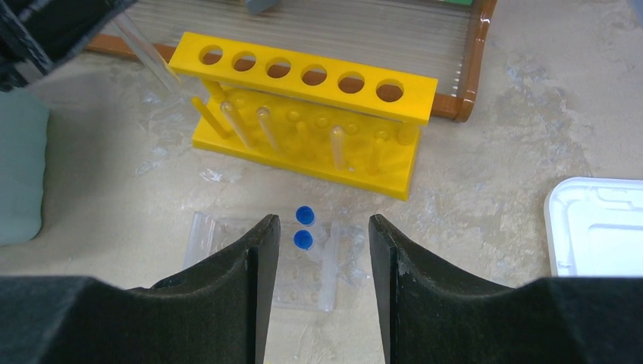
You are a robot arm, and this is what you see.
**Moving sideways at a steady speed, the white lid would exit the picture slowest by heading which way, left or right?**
left

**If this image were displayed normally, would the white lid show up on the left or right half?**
right

